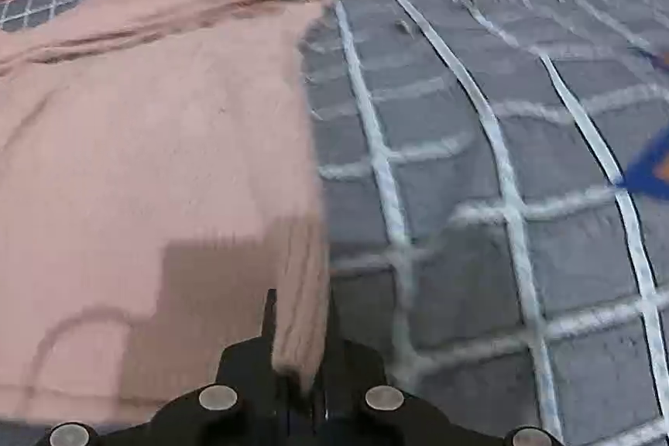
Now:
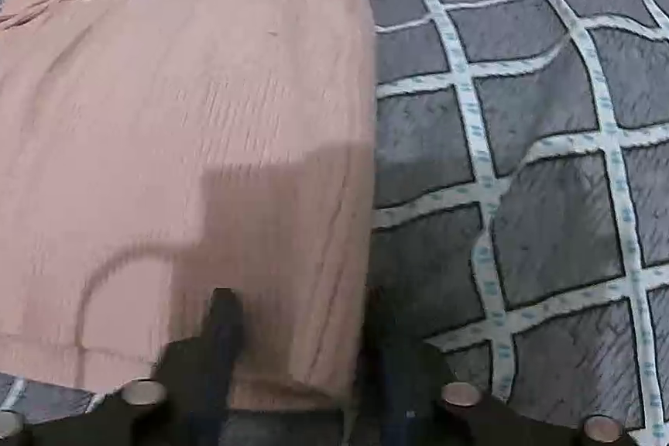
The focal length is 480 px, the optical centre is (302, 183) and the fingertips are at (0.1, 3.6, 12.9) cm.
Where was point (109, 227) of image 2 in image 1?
[67, 286]
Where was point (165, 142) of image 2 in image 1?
[123, 209]
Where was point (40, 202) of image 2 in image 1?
[8, 256]
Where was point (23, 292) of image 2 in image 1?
out of view
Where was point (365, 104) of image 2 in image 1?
[298, 182]
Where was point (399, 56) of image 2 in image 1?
[328, 139]
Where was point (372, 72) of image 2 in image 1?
[305, 152]
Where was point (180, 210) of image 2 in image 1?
[134, 275]
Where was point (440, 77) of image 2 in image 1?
[360, 160]
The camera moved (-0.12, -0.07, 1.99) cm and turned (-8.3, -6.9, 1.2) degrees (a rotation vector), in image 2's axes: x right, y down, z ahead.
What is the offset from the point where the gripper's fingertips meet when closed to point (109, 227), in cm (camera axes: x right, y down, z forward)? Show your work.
Match in image 1: (67, 286)
Lens distortion: too large to triangulate
Depth by eye ≈ 14.4 cm
Right of the camera ≈ -6.1 cm
Down from the camera ≈ 1.4 cm
Offset = (right, down, depth) − fingertips = (-6.1, 1.4, 14.4) − (0.1, 3.6, 12.9) = (-6.2, -2.2, 1.5) cm
Between the fingers? no
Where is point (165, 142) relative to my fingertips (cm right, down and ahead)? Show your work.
Match in image 1: (123, 209)
Lens distortion: too large to triangulate
Depth by eye ≈ 15.1 cm
Right of the camera = (x − centre x) × depth / focal length = (165 − 302) × 15.1 / 480 = -4.3 cm
Down from the camera = (y − centre y) × depth / focal length = (142 − 183) × 15.1 / 480 = -1.3 cm
Offset = (right, down, depth) − fingertips = (-4.3, -1.3, 15.1) − (0.1, 3.6, 12.9) = (-4.4, -4.9, 2.2) cm
Between the fingers? no
